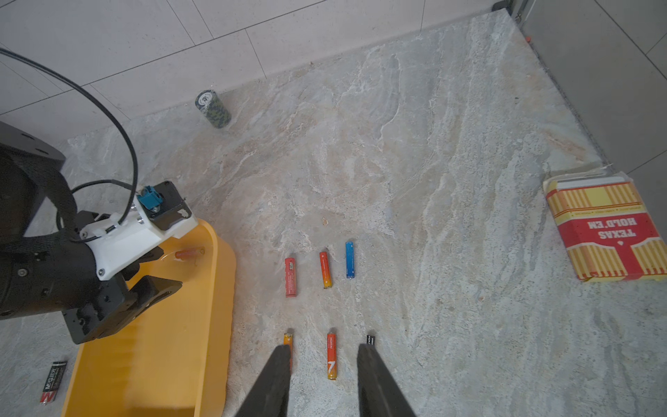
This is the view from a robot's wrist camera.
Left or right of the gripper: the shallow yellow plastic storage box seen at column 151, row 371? left
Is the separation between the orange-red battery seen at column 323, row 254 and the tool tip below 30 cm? yes
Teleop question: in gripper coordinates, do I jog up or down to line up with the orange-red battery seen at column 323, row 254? down
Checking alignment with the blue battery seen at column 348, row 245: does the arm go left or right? right
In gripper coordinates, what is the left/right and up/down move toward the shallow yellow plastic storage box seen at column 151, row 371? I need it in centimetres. 23.0 left; 21.8 down
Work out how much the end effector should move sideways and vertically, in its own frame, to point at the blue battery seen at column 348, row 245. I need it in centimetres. 3.1 right; 7.6 down
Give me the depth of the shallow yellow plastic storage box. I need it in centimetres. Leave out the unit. 31.2
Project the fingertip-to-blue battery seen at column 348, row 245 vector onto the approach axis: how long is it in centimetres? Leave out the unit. 19.8
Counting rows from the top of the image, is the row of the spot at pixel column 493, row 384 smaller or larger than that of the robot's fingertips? larger
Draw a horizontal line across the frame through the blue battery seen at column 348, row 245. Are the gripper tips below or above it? below
